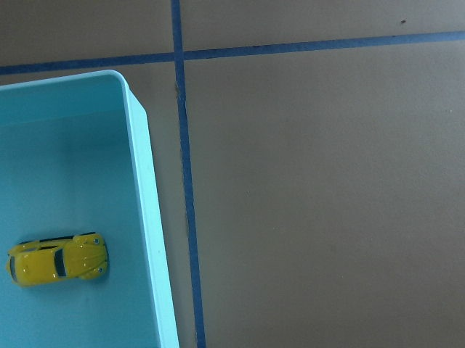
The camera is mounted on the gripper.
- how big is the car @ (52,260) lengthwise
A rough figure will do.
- 104 millimetres
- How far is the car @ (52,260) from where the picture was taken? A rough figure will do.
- 350 millimetres
